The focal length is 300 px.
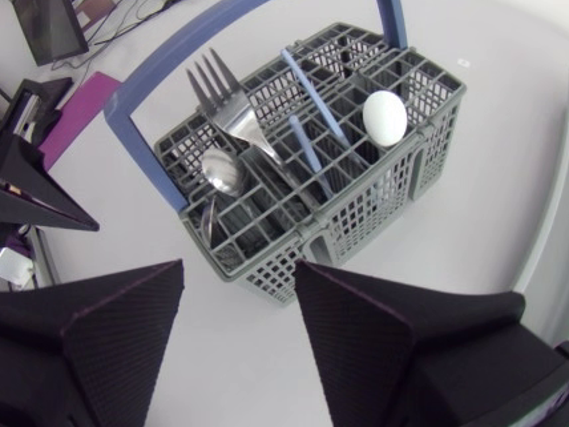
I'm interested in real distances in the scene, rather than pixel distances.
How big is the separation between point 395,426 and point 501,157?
1.073 feet

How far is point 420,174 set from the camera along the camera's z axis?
241 millimetres

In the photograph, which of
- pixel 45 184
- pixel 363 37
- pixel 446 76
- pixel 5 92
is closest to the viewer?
pixel 45 184

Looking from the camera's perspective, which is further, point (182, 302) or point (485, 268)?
point (182, 302)

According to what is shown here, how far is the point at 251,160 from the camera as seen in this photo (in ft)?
0.644

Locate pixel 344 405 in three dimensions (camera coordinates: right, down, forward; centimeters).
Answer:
(2.1, 6.0, 8.0)

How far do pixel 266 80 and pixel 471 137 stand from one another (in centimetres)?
23.9

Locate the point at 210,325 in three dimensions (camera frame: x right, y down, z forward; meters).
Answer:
(-0.070, 0.112, 0.280)

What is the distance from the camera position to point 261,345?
0.851 ft

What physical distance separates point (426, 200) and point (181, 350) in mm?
286

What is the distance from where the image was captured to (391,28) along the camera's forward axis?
197 mm

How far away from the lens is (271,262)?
18.3 centimetres

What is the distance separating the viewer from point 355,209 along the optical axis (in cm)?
19.9

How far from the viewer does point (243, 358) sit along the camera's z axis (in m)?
0.257

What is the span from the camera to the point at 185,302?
0.974 ft

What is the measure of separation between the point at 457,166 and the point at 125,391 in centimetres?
33.0

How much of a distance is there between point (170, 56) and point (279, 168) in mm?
96

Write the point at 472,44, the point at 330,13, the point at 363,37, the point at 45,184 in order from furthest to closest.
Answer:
the point at 330,13 → the point at 472,44 → the point at 363,37 → the point at 45,184

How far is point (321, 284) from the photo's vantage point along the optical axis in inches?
3.90

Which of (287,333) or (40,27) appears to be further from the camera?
(40,27)

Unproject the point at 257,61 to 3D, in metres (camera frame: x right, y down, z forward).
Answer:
(-0.040, -0.249, 0.453)

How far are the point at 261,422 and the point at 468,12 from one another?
2.206 ft

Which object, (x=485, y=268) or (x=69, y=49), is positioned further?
(x=69, y=49)
